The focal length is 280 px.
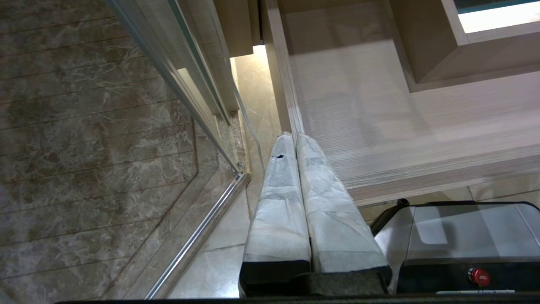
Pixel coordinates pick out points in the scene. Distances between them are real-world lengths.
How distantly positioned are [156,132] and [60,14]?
0.516 metres

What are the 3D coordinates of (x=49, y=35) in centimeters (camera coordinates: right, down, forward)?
(-66.0, -38.3, 83.7)

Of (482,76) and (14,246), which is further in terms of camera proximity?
(14,246)

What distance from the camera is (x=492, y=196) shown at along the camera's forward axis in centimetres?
69.9

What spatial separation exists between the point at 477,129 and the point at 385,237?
261 millimetres

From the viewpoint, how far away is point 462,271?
441mm

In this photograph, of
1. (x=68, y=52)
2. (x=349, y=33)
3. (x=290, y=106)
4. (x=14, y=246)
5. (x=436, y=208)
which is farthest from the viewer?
(x=68, y=52)

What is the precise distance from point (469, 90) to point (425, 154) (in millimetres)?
162

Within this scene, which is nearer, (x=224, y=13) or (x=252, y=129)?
(x=224, y=13)

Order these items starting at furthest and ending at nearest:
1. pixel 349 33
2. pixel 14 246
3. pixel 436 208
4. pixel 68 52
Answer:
pixel 68 52, pixel 14 246, pixel 349 33, pixel 436 208

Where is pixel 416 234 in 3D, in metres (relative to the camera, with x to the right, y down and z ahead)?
(0.258, 0.127, 0.457)

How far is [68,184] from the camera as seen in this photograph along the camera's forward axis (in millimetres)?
711

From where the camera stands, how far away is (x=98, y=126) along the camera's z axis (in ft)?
2.490

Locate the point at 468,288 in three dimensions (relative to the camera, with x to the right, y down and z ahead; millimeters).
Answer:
(334, 210, 437)

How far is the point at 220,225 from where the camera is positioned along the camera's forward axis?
69.7 centimetres

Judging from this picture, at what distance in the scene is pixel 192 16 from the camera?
390 mm

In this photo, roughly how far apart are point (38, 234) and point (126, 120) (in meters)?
0.352

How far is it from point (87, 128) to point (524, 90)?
1016mm

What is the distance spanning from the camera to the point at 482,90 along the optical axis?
50.1cm

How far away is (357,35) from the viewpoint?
1.747ft

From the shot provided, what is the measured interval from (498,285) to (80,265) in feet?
2.792

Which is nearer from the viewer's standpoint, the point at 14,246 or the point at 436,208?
the point at 436,208

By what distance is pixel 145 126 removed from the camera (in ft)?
2.490
